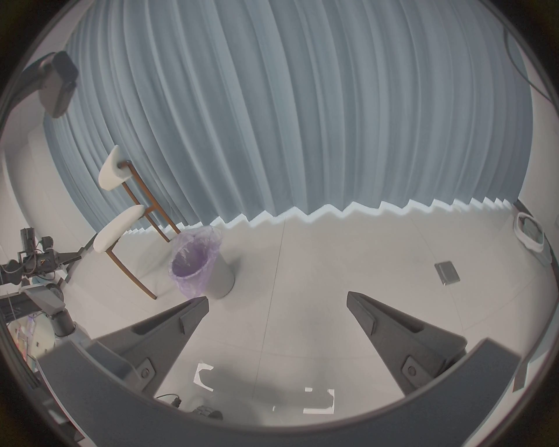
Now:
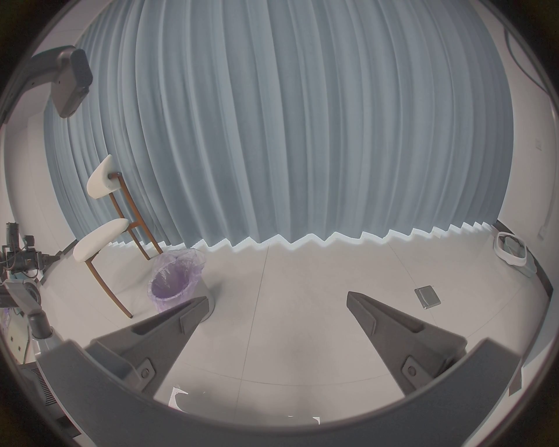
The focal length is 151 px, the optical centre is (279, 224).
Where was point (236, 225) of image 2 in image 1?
[251, 200]
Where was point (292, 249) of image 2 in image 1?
[310, 221]
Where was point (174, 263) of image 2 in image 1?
[193, 241]
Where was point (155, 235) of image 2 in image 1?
[172, 217]
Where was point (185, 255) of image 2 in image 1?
[202, 233]
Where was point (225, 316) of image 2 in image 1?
[245, 290]
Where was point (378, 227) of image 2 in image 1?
[398, 197]
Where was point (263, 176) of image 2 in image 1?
[275, 147]
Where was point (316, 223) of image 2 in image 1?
[333, 194]
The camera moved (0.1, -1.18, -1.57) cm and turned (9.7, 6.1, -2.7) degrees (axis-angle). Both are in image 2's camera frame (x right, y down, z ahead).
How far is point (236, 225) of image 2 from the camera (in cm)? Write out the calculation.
Match in image 1: (251, 200)
Lens distortion: small
With the camera's turn undone = (251, 200) rotated by (-9.7, -6.1, 2.7) degrees = (235, 224)
Parallax in x = 235 − 236 = -1 px, too small to triangulate
Estimated depth ≈ 95.6 cm
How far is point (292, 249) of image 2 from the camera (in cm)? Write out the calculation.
Match in image 1: (310, 221)
Lens distortion: small
With the camera's turn undone = (310, 221) rotated by (-9.7, -6.1, 2.7) degrees = (293, 248)
Parallax in x = 293 − 292 = 1 px, too small to triangulate
Estimated depth ≈ 93.5 cm
